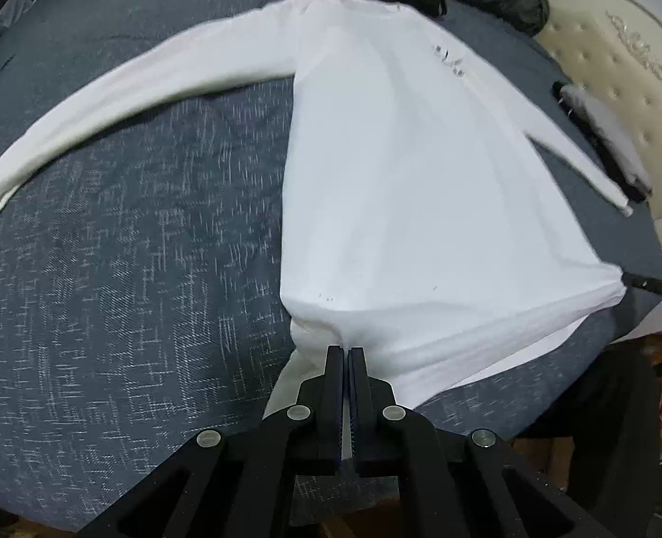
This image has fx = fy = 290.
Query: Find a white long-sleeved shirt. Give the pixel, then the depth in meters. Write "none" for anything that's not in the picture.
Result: column 403, row 183, 0.231 metres
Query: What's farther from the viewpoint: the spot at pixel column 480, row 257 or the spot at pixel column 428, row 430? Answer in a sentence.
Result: The spot at pixel column 480, row 257 is the more distant one.
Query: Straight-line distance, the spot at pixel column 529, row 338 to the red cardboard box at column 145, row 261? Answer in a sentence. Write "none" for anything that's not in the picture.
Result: none
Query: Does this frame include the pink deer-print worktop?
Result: No.
